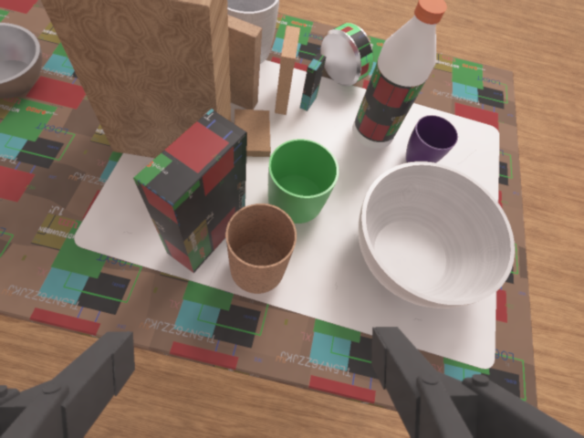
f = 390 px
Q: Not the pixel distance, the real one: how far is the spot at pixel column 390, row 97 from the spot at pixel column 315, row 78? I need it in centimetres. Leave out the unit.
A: 11.1
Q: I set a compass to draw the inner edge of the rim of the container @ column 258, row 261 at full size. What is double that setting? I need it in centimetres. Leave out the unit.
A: 6.7
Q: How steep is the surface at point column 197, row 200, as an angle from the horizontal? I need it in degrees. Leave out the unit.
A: 90
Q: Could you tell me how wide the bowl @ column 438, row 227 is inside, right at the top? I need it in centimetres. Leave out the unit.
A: 16.5
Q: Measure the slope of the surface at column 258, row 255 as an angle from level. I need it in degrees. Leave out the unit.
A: 0
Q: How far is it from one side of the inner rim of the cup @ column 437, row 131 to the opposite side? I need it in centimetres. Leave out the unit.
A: 5.6
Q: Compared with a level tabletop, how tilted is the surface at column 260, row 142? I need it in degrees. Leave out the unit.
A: 0
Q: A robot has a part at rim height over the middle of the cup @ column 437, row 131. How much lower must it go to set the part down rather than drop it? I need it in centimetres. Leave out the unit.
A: 6.2
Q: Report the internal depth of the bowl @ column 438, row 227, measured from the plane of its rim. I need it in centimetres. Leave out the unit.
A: 8.0
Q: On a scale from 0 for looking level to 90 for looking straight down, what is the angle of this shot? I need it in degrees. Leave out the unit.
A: 63
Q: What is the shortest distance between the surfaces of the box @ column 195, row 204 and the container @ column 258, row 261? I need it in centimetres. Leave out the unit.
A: 1.9
